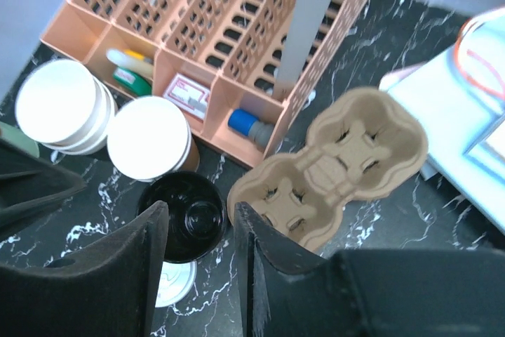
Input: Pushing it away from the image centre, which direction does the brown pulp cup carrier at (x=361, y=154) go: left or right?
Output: right
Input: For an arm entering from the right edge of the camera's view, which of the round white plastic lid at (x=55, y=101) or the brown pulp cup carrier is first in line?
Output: the brown pulp cup carrier
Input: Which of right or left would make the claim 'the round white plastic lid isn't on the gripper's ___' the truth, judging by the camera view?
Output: right
